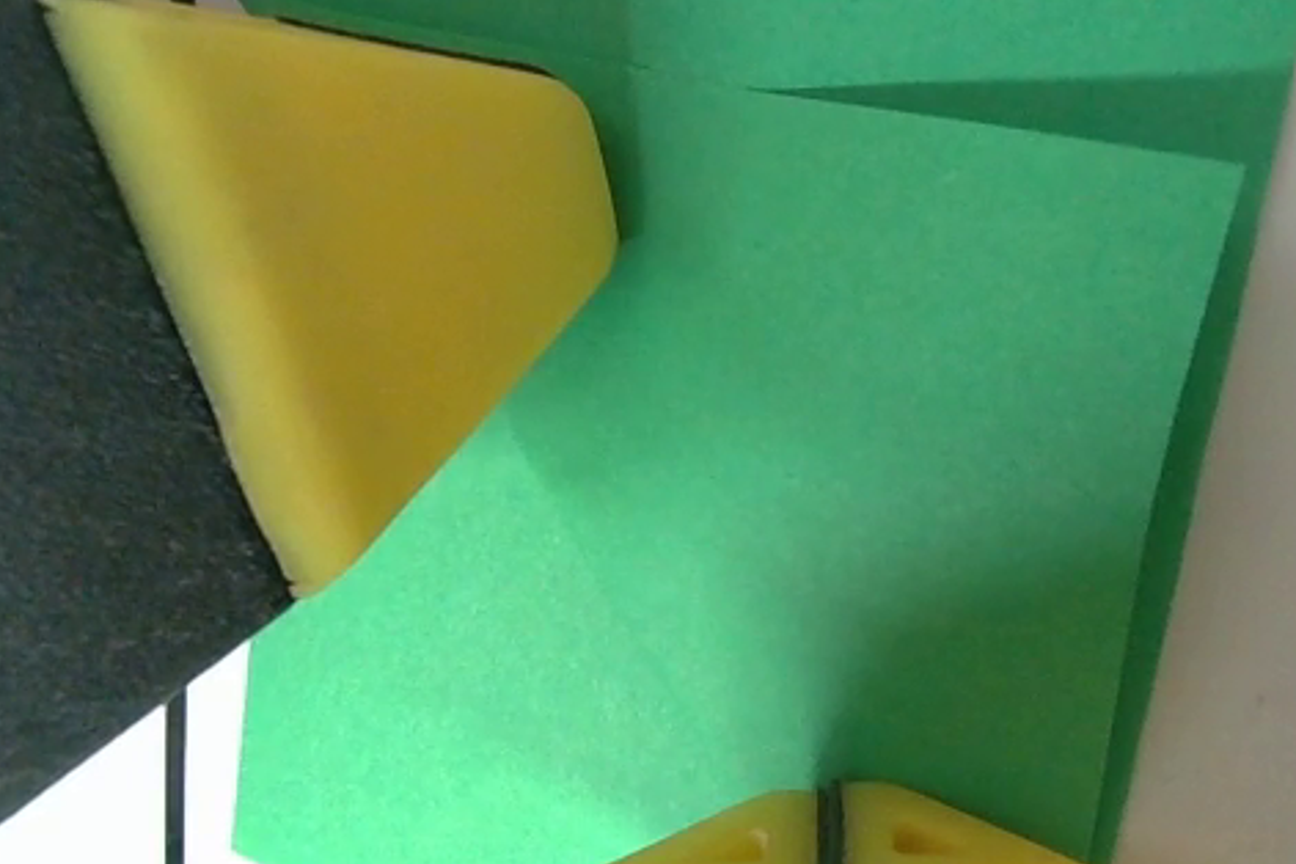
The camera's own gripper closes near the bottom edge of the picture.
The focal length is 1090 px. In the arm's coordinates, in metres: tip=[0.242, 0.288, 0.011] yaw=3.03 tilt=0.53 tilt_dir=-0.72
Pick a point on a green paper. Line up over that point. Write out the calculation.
Green paper: pixel (788, 532)
Spot straight below the gripper: (843, 837)
Error right in the picture ≈ -0.004 m
Error up in the picture ≈ 0.028 m
Picture right, in the arm's axes = (cos(yaw), sin(yaw)) = (cos(3.03), sin(3.03)) = (-0.994, 0.111)
Picture up, in the arm's axes = (-sin(yaw), cos(yaw)) = (-0.111, -0.994)
Move = error right × picture right + error up × picture up = -0.004 × (-0.994, 0.111) + 0.028 × (-0.111, -0.994) = (0.001, -0.028) m
Goal = tip + move = (0.242, 0.288) + (0.001, -0.028) = (0.243, 0.260) m
Distance to move = √(0.001² + (-0.028)²) = 0.028 m
Lined up before moving (within 0.02 m)? 0.028 ≥ 0.02, so no
